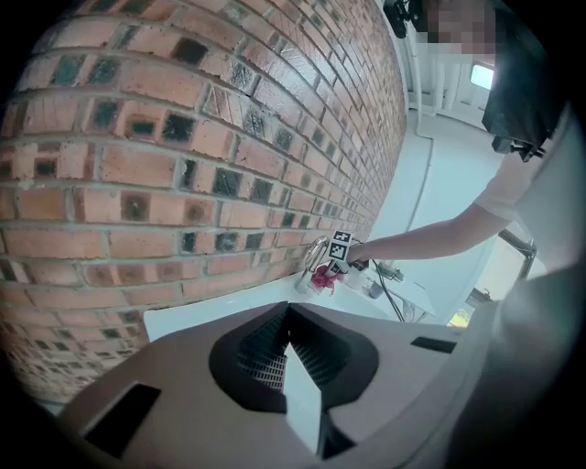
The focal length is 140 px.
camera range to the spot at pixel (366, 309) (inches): 24
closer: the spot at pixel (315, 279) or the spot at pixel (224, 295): spot at pixel (224, 295)
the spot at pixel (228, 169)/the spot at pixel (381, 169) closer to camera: spot at pixel (228, 169)
